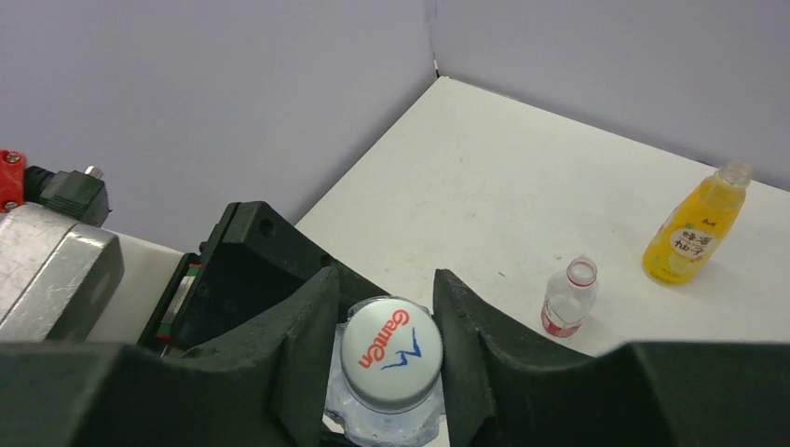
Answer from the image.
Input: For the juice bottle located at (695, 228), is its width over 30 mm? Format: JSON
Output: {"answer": true}
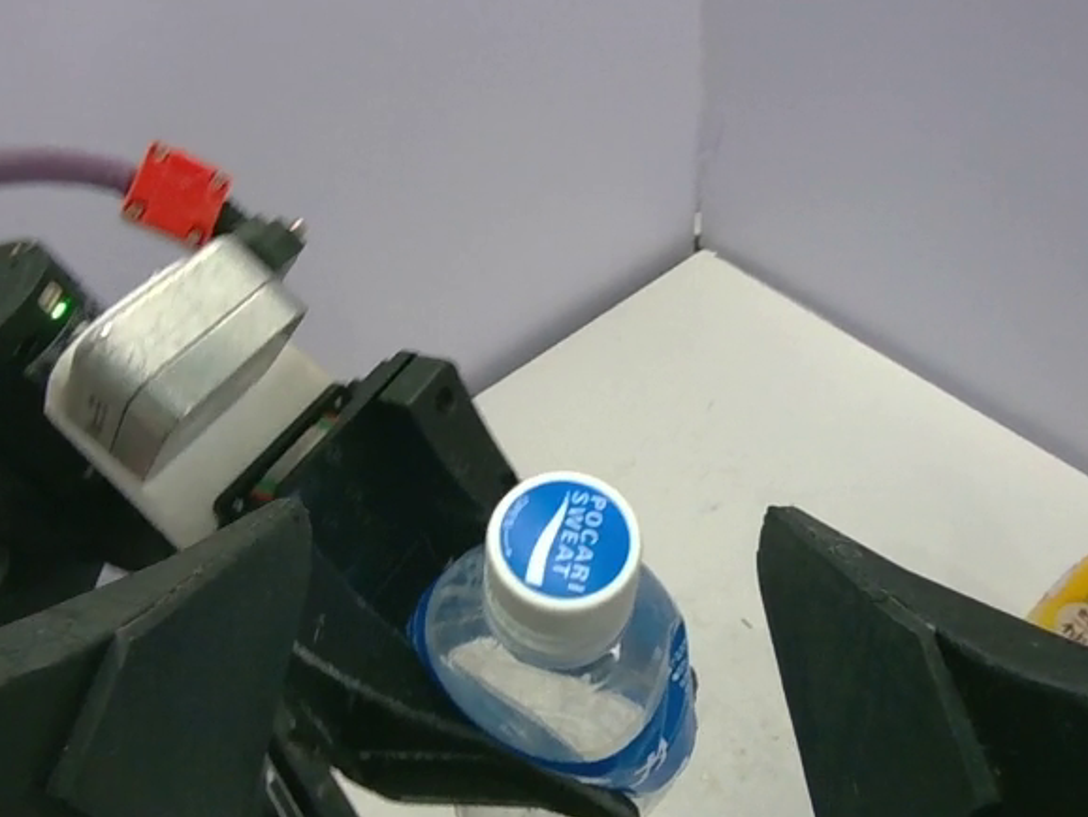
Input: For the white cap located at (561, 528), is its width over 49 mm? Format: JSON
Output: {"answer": false}
